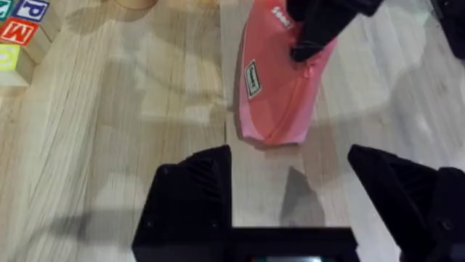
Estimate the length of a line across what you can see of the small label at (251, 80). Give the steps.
Real size ≈ 3.6 cm
Opposite edges: (248, 64), (255, 95)
Size in the image = √((255 - 248)² + (95 - 64)²) = 32 px
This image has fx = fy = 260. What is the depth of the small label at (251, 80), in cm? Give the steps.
Distance from the camera = focal length × real size / size in the image = 260 × 3.6 / 32 = 29.2 cm
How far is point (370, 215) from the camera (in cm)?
29.9
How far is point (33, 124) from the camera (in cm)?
26.6
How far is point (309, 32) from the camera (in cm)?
17.1
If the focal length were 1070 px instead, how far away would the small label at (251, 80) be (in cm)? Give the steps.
Distance from the camera = focal length × real size / size in the image = 1070 × 3.6 / 32 = 120.4 cm
